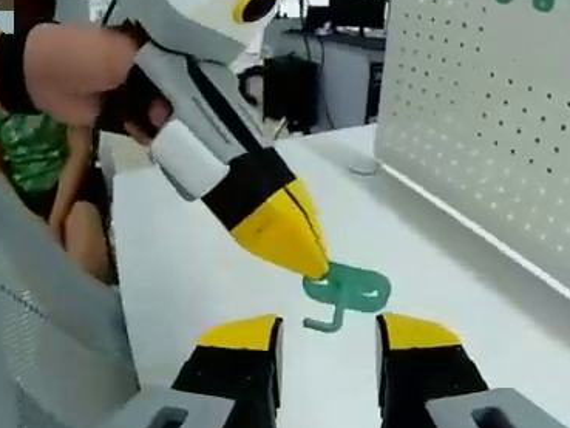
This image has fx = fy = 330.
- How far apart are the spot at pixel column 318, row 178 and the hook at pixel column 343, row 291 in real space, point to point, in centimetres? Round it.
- 36 cm
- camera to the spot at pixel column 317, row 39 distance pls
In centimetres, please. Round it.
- 230 cm
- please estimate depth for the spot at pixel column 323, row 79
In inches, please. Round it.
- 94 in
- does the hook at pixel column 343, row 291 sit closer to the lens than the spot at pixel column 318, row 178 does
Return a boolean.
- true
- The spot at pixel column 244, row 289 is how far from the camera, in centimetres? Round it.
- 33 cm
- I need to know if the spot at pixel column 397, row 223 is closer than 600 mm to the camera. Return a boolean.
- true
